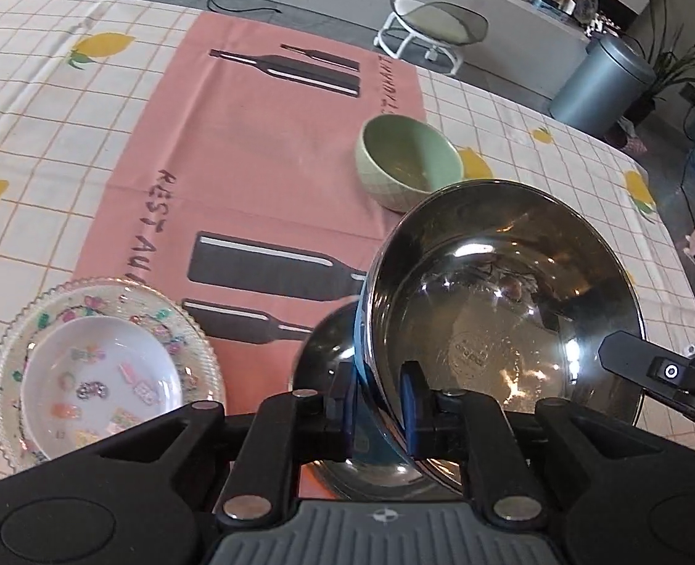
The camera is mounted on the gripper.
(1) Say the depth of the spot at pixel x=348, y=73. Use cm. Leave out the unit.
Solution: 49.8
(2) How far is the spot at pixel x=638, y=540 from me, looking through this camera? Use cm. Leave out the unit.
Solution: 4.6
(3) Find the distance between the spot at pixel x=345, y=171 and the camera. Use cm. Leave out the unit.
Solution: 40.8
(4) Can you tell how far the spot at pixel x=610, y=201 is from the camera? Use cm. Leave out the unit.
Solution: 55.9
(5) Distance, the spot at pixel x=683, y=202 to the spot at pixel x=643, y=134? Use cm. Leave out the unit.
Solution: 38.3
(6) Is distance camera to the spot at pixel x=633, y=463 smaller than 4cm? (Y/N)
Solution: N.
